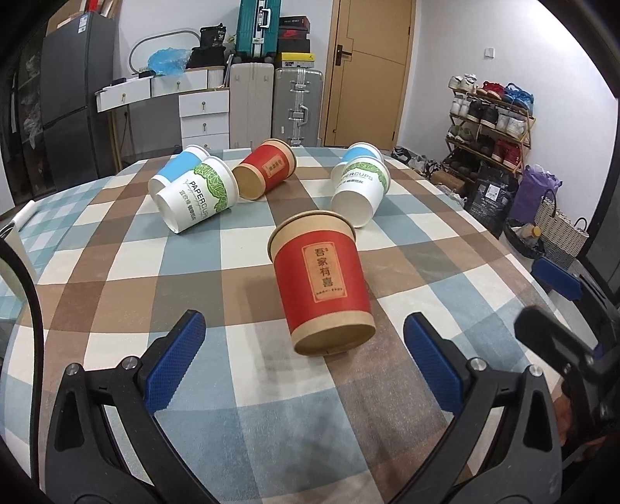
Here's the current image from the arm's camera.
> If the camera faces along -z, as in OpenGL, which would have the larger z coordinate, the red paper cup seen at (310,249) or the white-and-green cup seen at (207,189)?
the red paper cup
> Rotating the image by a full turn, which half holds the blue cup seen at (194,154), right or left?
left
> A vertical partition drawn in the image halfway between the red paper cup seen at (310,249) and the white-and-green cup seen at (207,189) splits the picture in two. Which part holds the white-and-green cup seen at (207,189): left or right?
left
> To move the view from the red paper cup seen at (310,249) over to the blue cup seen at (194,154), should the camera pan right or left?
left
> Which border of the frame, left or right, lies nearest the white-and-green cup seen at (207,189)?
left
